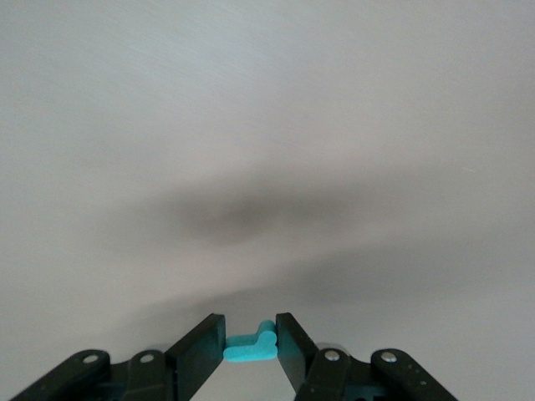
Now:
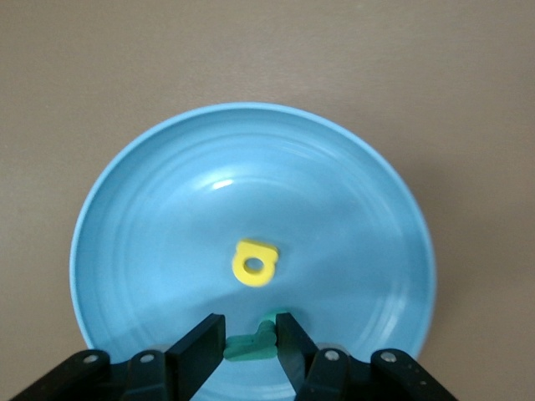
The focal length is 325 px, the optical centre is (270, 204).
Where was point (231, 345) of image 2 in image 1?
moved
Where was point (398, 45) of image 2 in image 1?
out of view
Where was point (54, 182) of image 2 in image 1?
out of view
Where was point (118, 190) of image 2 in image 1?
out of view
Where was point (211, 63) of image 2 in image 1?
out of view
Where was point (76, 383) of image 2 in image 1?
on the gripper
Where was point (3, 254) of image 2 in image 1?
out of view
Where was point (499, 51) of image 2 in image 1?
out of view
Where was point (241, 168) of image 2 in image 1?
out of view
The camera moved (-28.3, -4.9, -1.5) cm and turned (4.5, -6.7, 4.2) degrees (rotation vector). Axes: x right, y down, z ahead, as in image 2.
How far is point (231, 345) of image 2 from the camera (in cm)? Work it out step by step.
Same point in image 1: it moved, so can't triangulate
Depth ≈ 14.9 cm
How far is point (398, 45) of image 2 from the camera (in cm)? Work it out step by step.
Same point in image 1: out of view, so can't triangulate
Depth ≈ 17.6 cm
